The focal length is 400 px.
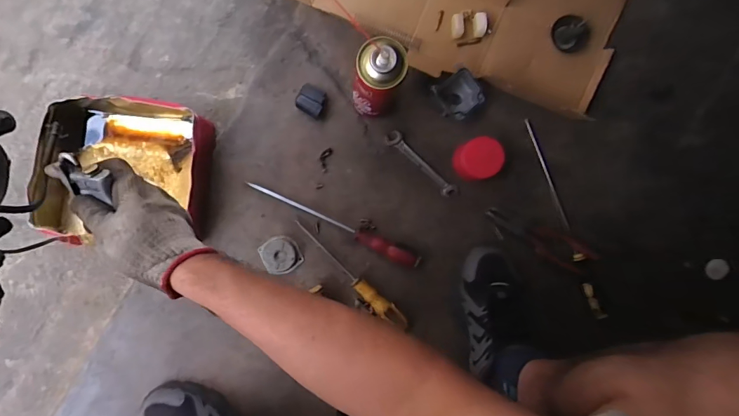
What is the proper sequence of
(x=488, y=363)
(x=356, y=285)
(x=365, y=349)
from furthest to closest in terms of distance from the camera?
(x=356, y=285) → (x=488, y=363) → (x=365, y=349)

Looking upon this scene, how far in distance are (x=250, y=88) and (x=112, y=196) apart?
362 mm

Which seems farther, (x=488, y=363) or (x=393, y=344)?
(x=488, y=363)

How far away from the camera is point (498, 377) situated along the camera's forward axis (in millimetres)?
550

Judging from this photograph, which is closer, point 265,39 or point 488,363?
point 488,363

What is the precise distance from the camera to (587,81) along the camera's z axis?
0.714m

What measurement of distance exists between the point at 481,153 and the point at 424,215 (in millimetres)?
138

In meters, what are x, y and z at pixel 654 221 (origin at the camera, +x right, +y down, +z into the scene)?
(0.529, 0.027, 0.778)

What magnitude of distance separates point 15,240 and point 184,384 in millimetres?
387

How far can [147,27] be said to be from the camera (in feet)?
2.269

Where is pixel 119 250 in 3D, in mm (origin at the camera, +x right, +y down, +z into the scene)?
(-212, 36, 326)

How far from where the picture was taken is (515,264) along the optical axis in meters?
0.687

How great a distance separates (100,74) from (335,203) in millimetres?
479

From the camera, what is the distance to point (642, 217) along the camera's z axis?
78.8 centimetres

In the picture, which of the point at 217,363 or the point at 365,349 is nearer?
the point at 365,349

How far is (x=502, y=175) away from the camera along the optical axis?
70.2cm

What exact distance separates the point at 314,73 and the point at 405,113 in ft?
0.539

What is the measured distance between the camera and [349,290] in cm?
65.1

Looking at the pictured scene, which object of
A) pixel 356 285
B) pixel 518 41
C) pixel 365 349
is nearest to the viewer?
pixel 365 349

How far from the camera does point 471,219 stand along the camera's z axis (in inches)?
27.42

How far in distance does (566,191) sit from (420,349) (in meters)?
0.507

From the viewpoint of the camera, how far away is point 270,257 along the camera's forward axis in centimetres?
64.5

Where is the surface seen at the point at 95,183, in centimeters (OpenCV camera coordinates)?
(-24.4, -2.2, 34.4)
